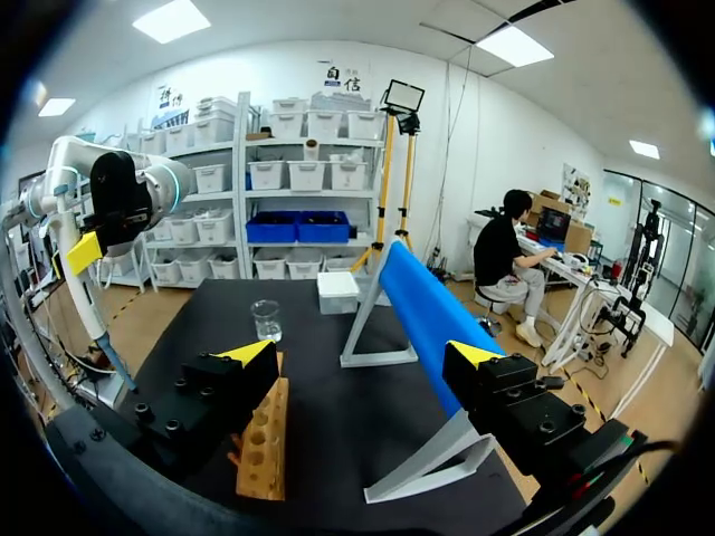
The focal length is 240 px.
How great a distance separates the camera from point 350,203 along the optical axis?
7.783ft

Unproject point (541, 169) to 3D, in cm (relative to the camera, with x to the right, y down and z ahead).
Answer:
(265.5, -136.4, 255.1)

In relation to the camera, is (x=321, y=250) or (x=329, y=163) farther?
(x=321, y=250)

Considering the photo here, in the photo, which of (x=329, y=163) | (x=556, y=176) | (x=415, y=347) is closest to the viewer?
(x=415, y=347)

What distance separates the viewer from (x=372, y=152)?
84.34 inches

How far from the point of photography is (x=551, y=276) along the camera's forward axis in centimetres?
239.7

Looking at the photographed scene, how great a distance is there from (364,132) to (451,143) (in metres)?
1.222

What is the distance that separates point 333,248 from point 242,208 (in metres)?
0.984

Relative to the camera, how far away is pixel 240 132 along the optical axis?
147.1cm

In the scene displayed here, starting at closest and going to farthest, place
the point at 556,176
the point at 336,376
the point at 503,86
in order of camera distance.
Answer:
the point at 336,376 → the point at 503,86 → the point at 556,176

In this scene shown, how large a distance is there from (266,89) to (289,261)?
1.783 m

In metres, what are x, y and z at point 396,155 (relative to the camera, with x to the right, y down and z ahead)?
(0.343, -1.071, 2.216)

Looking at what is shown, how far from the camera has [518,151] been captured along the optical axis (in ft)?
7.927

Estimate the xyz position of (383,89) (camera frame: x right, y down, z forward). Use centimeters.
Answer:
(22.2, -176.7, 196.1)

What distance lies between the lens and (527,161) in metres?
2.482

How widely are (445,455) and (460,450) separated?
1.6 centimetres

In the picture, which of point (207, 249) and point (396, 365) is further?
point (207, 249)

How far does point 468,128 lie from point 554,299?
236.0cm

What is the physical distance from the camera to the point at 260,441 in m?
0.208

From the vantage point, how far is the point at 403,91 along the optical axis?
1.336 meters

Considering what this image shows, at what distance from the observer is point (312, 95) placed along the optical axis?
73.98 inches

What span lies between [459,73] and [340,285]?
290.3 cm

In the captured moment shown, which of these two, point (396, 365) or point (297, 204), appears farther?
point (297, 204)
